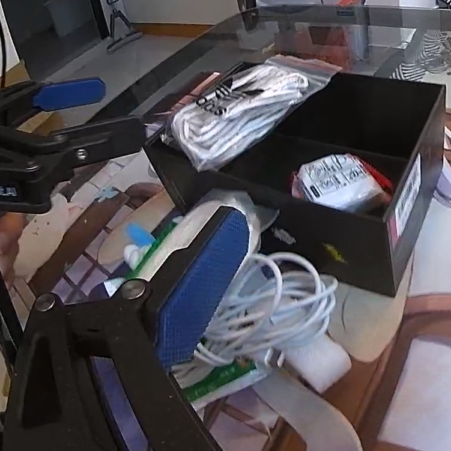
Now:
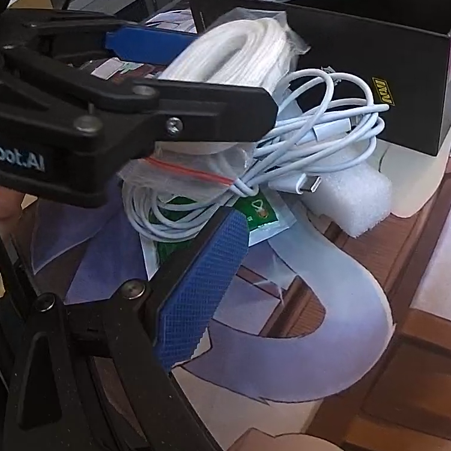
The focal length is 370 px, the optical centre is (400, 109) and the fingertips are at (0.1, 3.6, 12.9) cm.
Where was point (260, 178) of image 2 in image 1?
[232, 353]
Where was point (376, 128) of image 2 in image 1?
[328, 309]
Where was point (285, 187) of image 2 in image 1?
[256, 358]
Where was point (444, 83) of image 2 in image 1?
[389, 252]
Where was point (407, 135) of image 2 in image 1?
[364, 282]
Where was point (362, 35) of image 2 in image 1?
[307, 215]
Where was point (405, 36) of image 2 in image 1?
[346, 220]
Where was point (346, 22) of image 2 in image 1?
[291, 202]
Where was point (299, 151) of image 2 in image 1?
[262, 335]
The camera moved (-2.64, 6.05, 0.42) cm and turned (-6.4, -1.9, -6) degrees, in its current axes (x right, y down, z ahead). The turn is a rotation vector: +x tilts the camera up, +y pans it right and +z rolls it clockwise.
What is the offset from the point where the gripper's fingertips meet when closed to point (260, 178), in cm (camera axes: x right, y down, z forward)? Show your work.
In image 1: (232, 353)
Lens distortion: too large to triangulate
Estimated depth ≈ 13.8 cm
Right of the camera ≈ -5.6 cm
Down from the camera ≈ 2.7 cm
From the fingertips = (right, down, depth) - fingertips = (-5.6, 2.7, 13.8) - (0.1, 3.6, 12.9) = (-5.7, -0.9, 0.9) cm
Would closing now pinch that exact spot? no
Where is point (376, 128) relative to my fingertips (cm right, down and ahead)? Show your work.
In image 1: (328, 309)
Lens distortion: too large to triangulate
Estimated depth ≈ 14.9 cm
Right of the camera = (x - centre x) · depth / focal length = (376 - 400) · 14.9 / 370 = -1.0 cm
Down from the camera = (y - centre y) · depth / focal length = (128 - 109) · 14.9 / 370 = 0.8 cm
From the fingertips = (right, down, depth) - fingertips = (-1.0, 0.8, 14.9) - (0.1, 3.6, 12.9) = (-1.1, -2.8, 2.0) cm
Would closing now pinch that exact spot? no
